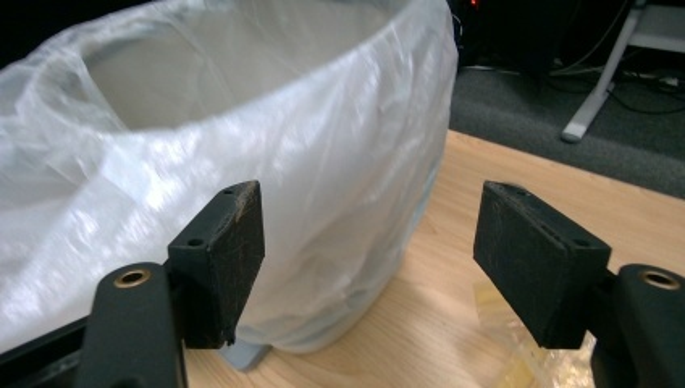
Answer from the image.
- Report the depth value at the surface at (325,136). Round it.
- 0.13 m
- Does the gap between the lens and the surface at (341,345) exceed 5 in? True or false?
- True
